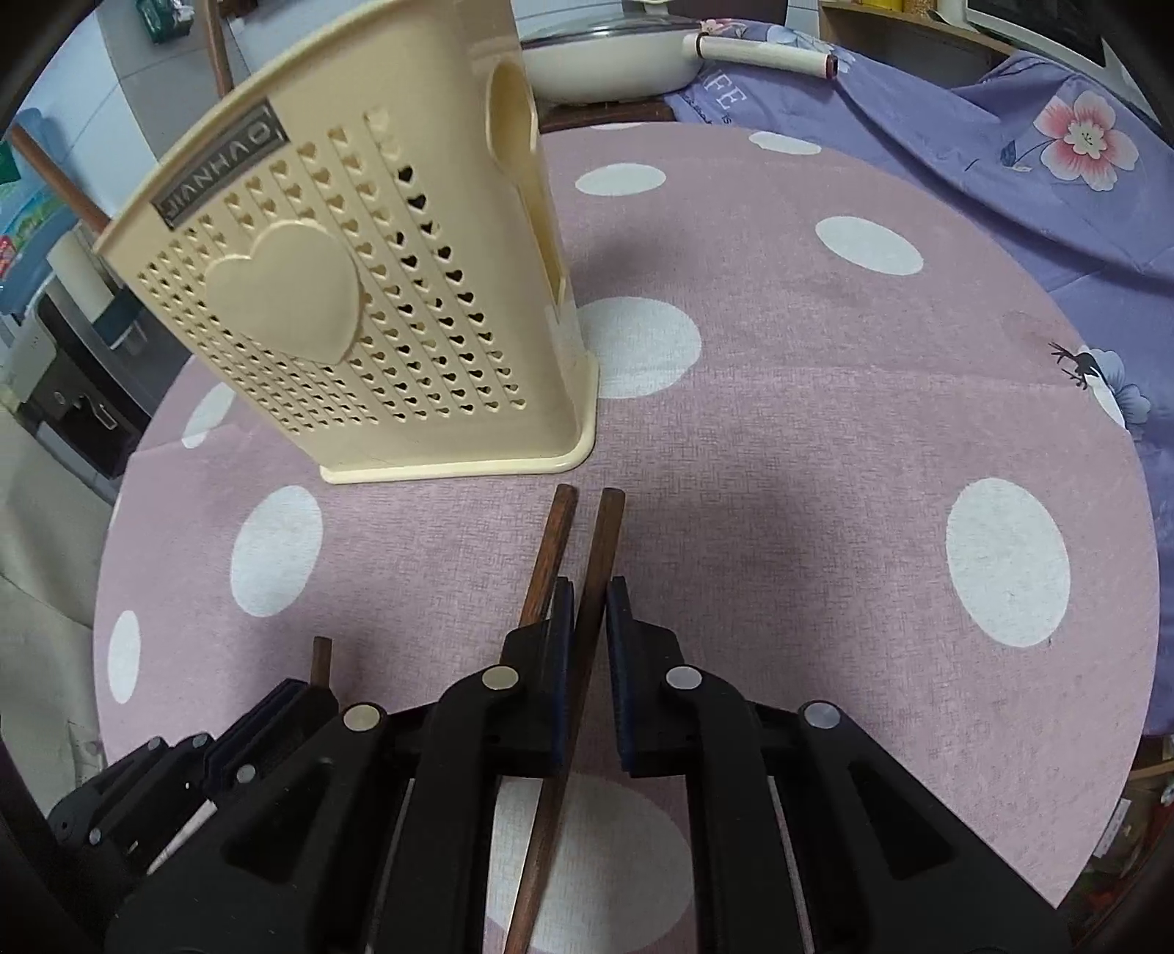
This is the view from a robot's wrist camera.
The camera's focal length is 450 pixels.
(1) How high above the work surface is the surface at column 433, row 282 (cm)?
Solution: Its height is 8.8 cm.
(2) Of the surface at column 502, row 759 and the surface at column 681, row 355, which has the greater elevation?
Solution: The surface at column 502, row 759 is higher.
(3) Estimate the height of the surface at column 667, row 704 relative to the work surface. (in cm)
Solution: It's 5.1 cm up.
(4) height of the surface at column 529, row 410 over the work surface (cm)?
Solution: It's 3.3 cm up.
